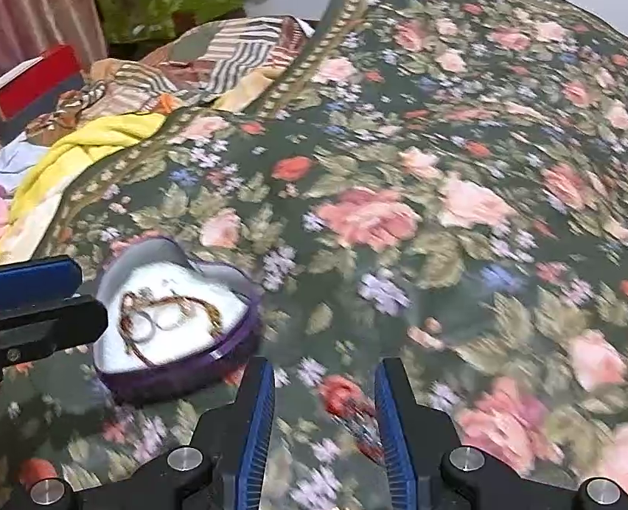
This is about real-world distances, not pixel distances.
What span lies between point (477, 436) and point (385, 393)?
0.454 feet

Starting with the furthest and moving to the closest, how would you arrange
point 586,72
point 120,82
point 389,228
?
point 120,82 > point 586,72 > point 389,228

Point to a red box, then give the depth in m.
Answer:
(35,80), 1.000 m

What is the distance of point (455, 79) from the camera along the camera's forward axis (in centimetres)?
58.5

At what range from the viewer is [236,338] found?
0.789 ft

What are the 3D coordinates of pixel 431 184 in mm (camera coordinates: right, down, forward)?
(84, -50, 315)

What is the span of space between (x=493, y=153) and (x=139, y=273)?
0.316 metres

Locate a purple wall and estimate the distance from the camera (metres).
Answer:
(184, 376), 0.231 metres

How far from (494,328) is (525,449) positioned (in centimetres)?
7.0

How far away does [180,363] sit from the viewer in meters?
0.225

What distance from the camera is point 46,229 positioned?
387mm

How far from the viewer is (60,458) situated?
0.675 ft

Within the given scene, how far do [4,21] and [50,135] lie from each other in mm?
1086

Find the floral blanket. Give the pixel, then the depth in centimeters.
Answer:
(517, 186), 33.0 centimeters

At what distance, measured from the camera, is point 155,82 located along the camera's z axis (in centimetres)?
90.3

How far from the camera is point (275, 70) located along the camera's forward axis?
71.8cm

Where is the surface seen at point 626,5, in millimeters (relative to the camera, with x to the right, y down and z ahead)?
(948, -767, 990)

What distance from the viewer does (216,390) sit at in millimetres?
243

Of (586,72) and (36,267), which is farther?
(586,72)

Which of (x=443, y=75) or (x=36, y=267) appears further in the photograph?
(x=443, y=75)
